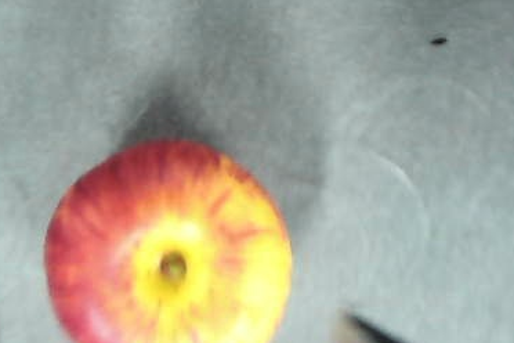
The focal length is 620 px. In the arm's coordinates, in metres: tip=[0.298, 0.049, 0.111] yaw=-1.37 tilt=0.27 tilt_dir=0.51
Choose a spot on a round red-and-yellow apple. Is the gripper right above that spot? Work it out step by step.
Round red-and-yellow apple: at (169, 248)
Spot straight below the gripper: (180, 281)
Offset right in the image ≈ -0.003 m
Offset up in the image ≈ 0.010 m
Image right, in the arm's axes = (cos(yaw), sin(yaw)) = (cos(-1.37), sin(-1.37)) = (0.199, -0.980)
Image up, in the arm's axes = (-sin(yaw), cos(yaw)) = (0.980, 0.199)
Move = offset right · image right + offset up · image up = -0.003 · (0.199, -0.980) + 0.010 · (0.980, 0.199) = (0.009, 0.005) m
Target = tip + move = (0.298, 0.049) + (0.009, 0.005) = (0.307, 0.054) m
Length of the move = √(0.009² + 0.005²) = 0.010 m
Lined up (within 0.02 m)? 0.010 < 0.02, so yes
